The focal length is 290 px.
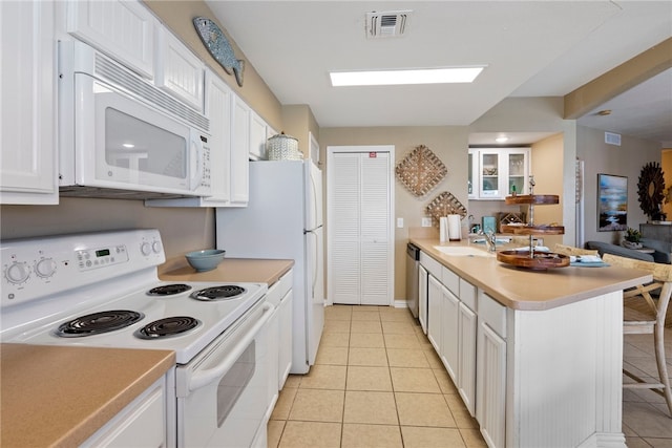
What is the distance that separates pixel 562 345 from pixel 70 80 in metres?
2.08

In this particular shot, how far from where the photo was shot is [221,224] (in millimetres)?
2164

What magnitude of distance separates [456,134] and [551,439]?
3.30 meters

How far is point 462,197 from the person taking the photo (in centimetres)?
379

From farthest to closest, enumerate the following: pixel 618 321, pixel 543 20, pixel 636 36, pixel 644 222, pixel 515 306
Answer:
pixel 644 222, pixel 636 36, pixel 543 20, pixel 618 321, pixel 515 306

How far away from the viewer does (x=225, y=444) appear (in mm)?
1018

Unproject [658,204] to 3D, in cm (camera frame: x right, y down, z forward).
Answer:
(557, -34, 507)

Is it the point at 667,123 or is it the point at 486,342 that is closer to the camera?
the point at 486,342

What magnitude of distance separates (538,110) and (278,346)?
13.5 feet

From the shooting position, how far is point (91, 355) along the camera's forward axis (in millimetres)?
741

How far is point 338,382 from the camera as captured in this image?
2.17 meters

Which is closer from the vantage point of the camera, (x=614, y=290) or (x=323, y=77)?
(x=614, y=290)

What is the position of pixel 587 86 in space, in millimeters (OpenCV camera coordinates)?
(2790, -1526, 3258)

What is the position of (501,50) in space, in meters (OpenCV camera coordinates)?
(1.16, -1.21, 2.05)

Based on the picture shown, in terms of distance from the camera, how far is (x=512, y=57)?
84.0 inches

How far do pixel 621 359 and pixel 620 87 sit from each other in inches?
109

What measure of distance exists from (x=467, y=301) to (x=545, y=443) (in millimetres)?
690

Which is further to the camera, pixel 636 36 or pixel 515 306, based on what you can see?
pixel 636 36

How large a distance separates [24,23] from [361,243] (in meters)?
3.46

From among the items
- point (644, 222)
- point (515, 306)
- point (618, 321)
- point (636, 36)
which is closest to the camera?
point (515, 306)

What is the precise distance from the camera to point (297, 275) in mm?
2168

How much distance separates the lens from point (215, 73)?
1690 mm

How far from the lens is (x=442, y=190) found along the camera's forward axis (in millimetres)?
3811
